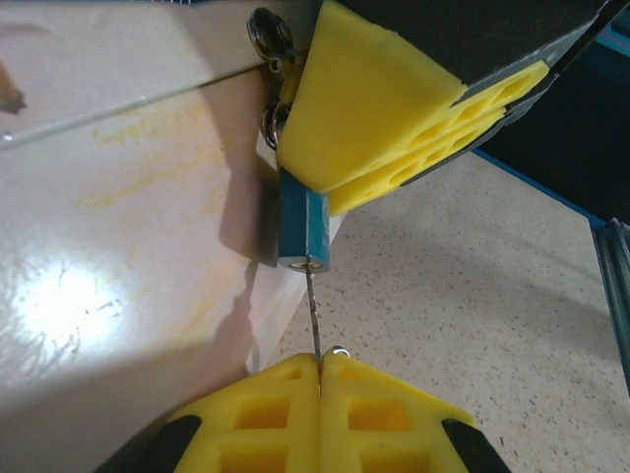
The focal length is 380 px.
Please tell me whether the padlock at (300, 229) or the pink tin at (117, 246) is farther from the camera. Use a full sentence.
Between the pink tin at (117, 246) and the padlock at (300, 229), the one that lies farther from the camera is the padlock.
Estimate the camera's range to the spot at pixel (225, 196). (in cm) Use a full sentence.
Measured from the camera, the spot at pixel (225, 196) is 8.4 centimeters away.
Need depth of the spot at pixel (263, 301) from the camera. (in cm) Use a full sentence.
From the viewpoint of this photo, the spot at pixel (263, 301) is 10.2 centimeters away.
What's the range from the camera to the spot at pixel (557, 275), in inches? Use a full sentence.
Measured from the camera, the spot at pixel (557, 275) is 16.0 inches away.
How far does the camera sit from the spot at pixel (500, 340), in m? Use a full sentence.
The spot at pixel (500, 340) lies at roughly 0.293 meters from the camera.
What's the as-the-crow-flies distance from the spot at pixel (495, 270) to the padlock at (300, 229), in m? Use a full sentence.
distance from the spot at pixel (495, 270) to the padlock at (300, 229) is roughly 0.335 meters
